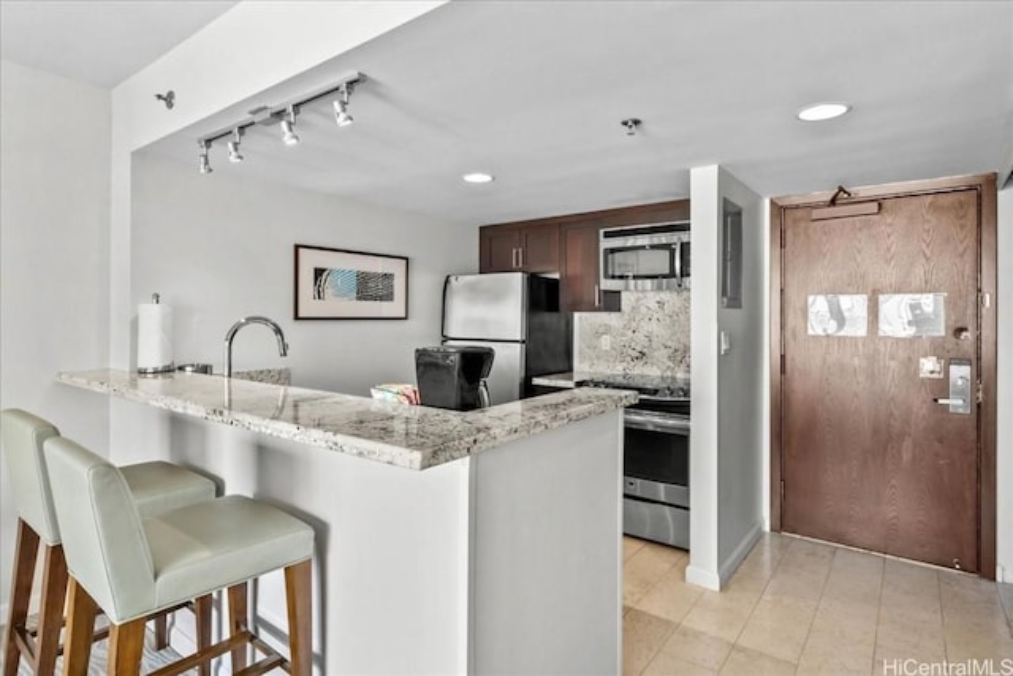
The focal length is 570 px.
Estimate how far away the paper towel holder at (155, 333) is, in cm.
239.5
